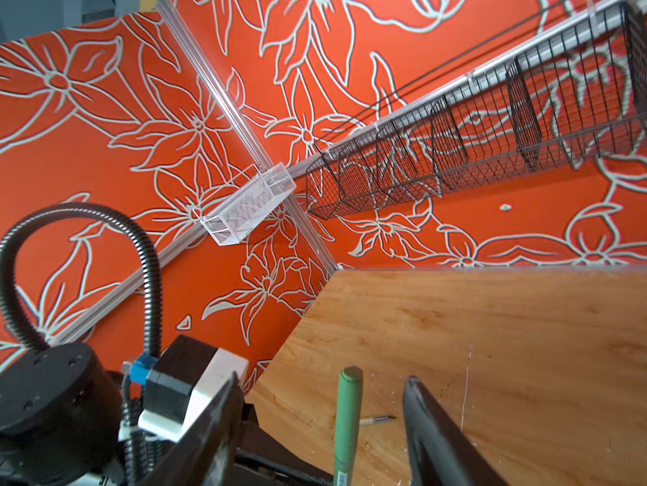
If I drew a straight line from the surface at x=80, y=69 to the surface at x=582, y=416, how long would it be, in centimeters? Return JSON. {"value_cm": 111.6}
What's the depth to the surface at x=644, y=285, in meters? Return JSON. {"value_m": 0.445}
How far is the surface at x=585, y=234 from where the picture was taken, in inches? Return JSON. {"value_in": 20.1}
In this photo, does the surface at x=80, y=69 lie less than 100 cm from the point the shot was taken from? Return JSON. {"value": true}
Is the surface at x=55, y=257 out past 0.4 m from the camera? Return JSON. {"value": true}
